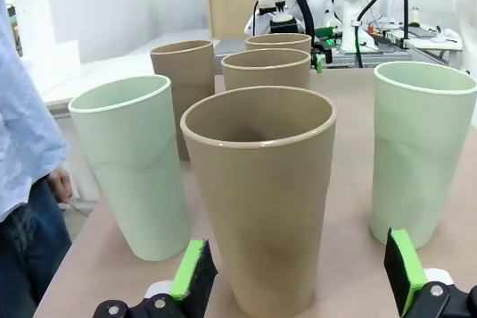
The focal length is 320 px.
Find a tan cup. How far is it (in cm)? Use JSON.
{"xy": [260, 242], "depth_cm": 18.6}
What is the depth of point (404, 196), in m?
0.254
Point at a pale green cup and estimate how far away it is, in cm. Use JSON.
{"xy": [424, 102], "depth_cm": 20.4}
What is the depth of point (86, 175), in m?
1.379
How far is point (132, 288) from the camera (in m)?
0.268
